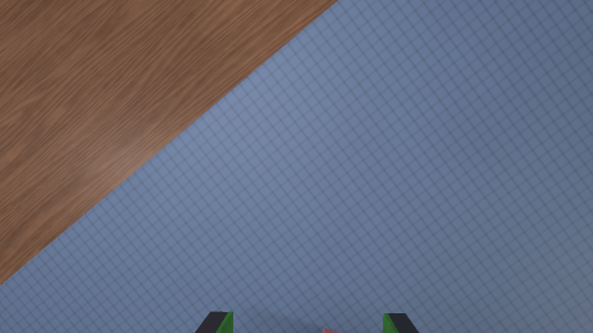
Q1. For a student exercise: find the displacement, in the gripper frame, from the fingertips to the spot at x=238, y=232. Reply in plain English.
A1. 6.1 centimeters left, 2.4 centimeters up and 10.8 centimeters forward, relative to the hand.

Q2. remaining end effector advance to the spot at x=312, y=306? Tell me briefly.
A2. Close to 10.2 centimeters.

Q3. teleop check: sideways distance from claw to the spot at x=312, y=306? Tell me briefly.
A3. About 0.3 centimeters right, I think.

